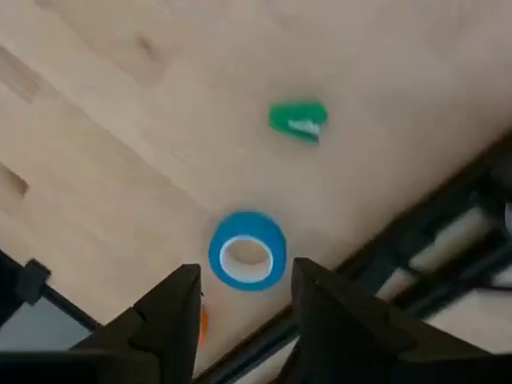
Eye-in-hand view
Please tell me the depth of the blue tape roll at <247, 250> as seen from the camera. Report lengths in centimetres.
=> roughly 31.9 cm
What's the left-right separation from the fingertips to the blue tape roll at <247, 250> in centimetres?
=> 2.2 cm right
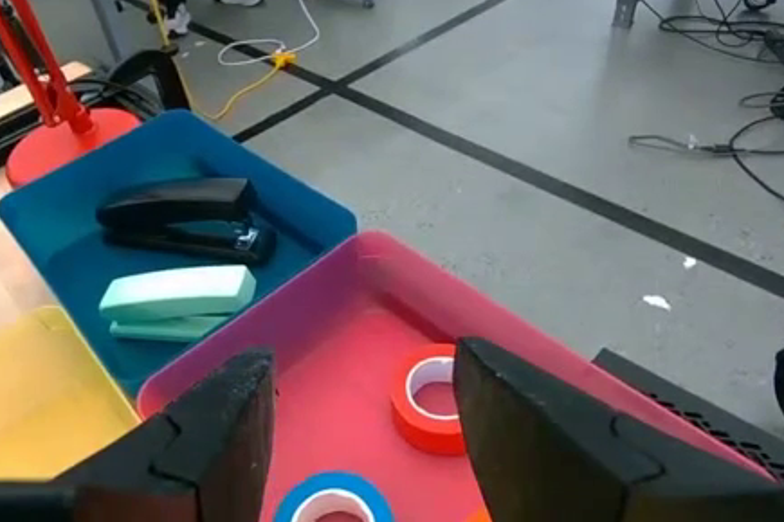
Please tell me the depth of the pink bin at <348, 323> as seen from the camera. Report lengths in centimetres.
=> roughly 40.8 cm
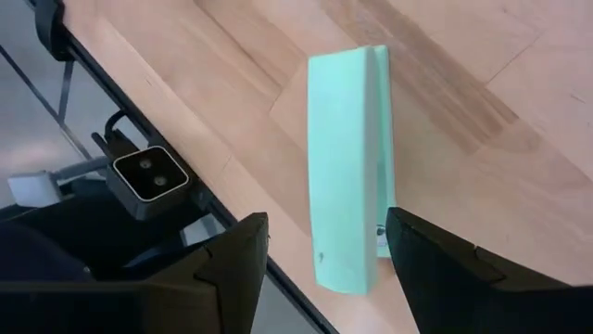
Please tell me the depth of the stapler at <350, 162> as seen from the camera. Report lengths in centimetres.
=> roughly 13.1 cm
